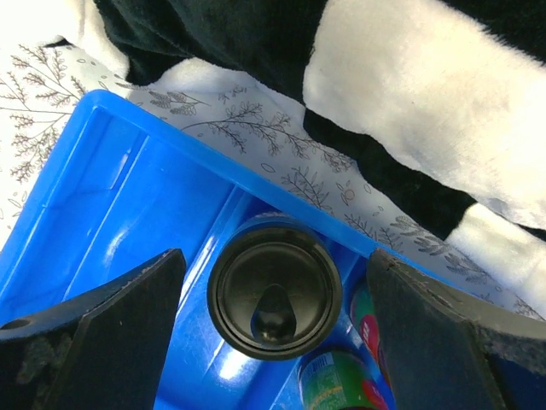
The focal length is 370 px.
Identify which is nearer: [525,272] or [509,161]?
[509,161]

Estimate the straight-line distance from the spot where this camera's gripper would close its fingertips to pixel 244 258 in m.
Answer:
0.019

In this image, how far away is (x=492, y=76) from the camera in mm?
124

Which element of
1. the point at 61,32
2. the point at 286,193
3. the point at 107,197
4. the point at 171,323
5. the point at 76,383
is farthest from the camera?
the point at 107,197

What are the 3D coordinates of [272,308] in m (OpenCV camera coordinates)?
(0.000, 0.045, 0.158)

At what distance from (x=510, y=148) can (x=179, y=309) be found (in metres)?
0.235

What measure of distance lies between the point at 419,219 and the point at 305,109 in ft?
0.380

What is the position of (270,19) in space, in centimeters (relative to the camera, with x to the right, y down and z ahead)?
(-0.1, -7.5, 15.0)

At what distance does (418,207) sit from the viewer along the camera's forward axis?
265 millimetres

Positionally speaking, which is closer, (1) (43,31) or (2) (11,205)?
(1) (43,31)

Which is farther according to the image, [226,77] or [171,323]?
[226,77]

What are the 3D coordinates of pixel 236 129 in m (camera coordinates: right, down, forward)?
(-0.027, -0.056, 0.276)

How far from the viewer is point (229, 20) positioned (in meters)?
0.160

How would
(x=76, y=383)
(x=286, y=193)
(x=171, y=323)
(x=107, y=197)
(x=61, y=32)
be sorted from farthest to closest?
(x=107, y=197) > (x=61, y=32) > (x=286, y=193) > (x=171, y=323) > (x=76, y=383)

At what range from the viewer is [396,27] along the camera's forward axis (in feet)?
0.419

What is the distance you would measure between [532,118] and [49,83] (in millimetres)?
302

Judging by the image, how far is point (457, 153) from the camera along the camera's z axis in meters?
0.155

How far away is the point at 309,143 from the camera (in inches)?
10.87

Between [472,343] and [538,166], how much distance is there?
0.110 metres

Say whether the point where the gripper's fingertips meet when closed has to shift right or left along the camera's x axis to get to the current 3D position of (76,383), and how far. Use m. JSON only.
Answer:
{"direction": "left", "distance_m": 0.039}

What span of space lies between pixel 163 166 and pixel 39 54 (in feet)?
0.407

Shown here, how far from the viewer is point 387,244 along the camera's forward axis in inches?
11.03

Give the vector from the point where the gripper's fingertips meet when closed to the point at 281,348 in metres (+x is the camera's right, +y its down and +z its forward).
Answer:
(0.003, 0.045, 0.017)

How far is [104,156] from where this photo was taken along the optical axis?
22.4cm

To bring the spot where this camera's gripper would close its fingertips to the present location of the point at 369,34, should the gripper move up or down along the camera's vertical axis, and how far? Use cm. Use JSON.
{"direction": "up", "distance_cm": 8.2}

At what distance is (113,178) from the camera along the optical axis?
25.3 cm

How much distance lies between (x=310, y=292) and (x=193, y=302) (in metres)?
0.143
